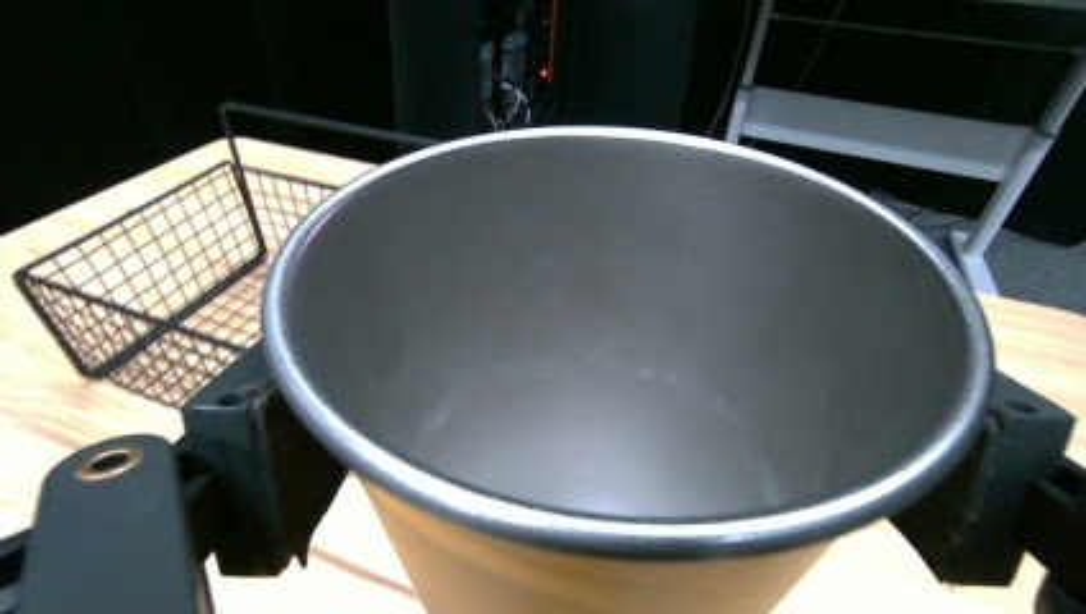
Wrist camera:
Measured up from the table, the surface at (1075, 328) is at 0.0 cm.
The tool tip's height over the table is 16.5 cm.
